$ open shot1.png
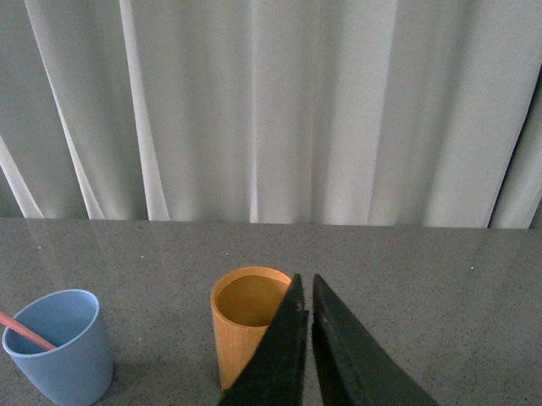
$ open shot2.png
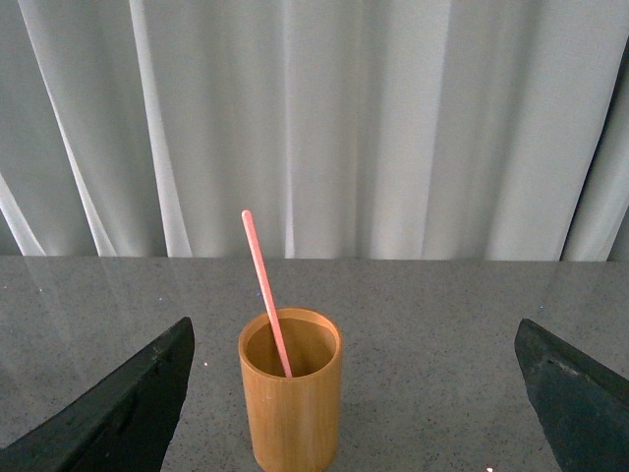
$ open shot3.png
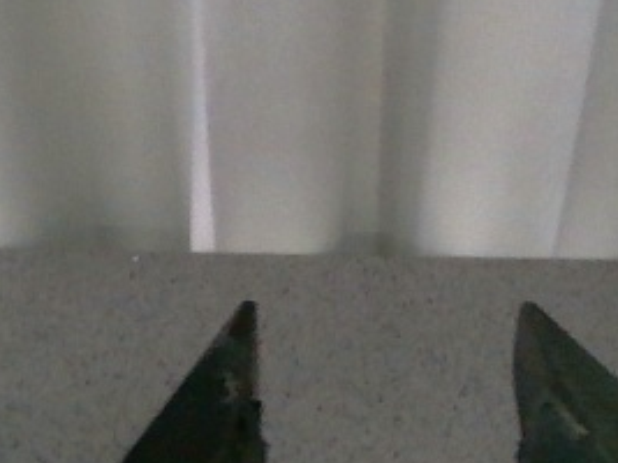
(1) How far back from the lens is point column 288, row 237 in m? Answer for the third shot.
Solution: about 0.577 metres
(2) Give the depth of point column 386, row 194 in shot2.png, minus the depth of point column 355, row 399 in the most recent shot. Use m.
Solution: 0.109 metres
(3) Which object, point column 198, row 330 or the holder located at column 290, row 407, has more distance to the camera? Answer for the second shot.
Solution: point column 198, row 330
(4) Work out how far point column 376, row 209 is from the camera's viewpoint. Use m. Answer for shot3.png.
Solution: about 0.583 metres
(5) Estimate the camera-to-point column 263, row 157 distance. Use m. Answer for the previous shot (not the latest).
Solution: about 0.596 metres
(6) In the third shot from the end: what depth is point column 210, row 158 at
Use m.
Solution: about 0.618 metres
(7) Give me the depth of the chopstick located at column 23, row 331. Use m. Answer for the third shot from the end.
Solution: about 0.305 metres
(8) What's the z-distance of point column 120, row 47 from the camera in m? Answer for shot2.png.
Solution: about 0.530 metres
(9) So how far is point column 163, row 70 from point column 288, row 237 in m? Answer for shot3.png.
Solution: about 0.131 metres
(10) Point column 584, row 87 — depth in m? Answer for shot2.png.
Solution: about 0.509 metres
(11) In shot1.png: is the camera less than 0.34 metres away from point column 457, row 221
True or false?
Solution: false
